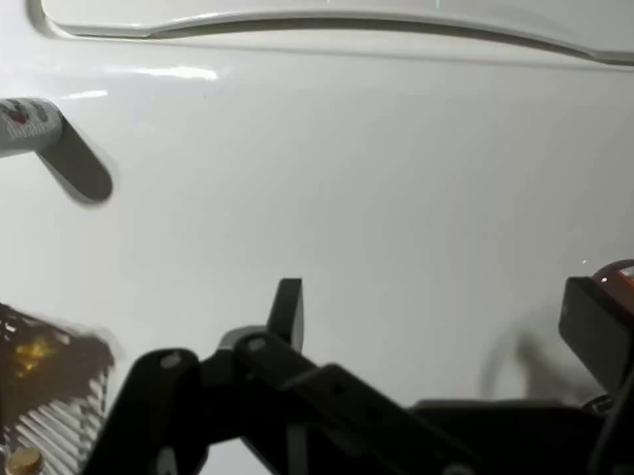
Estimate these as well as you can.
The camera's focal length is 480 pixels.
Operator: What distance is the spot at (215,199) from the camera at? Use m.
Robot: 0.403
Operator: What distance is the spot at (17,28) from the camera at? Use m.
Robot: 0.385
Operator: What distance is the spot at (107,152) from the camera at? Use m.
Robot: 0.405
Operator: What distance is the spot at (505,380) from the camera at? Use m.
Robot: 0.416
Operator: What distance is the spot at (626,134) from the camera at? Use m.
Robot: 0.340
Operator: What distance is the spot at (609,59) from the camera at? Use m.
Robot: 0.331
